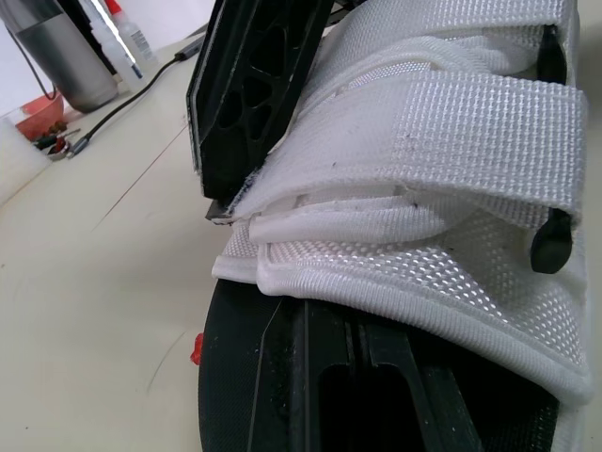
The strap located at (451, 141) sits 62 mm from the camera.
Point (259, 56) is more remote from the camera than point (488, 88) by 26 mm.
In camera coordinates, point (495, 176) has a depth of 58 mm.
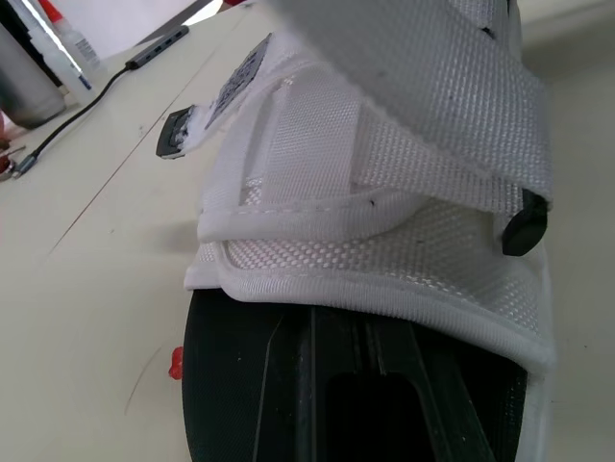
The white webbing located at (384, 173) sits 64 mm from the camera.
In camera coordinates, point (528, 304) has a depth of 73 mm.
